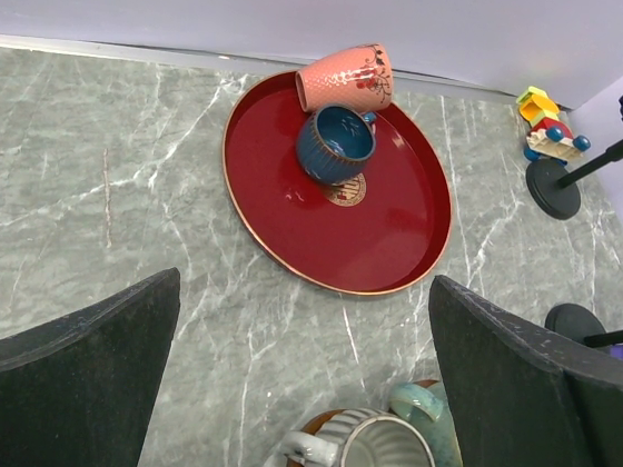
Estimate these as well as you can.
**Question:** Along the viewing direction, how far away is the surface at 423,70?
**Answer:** 69.7 cm

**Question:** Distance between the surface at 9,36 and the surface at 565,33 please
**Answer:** 75.2 cm

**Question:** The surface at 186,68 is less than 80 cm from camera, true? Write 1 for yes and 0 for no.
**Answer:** 1

